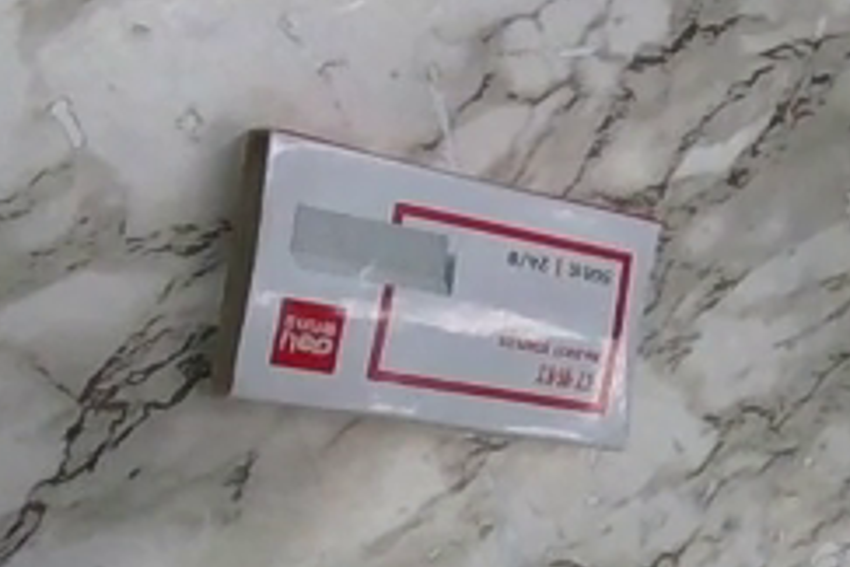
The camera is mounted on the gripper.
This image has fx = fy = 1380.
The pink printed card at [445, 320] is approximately 37 mm in width.
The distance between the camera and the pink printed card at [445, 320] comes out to 209 mm.
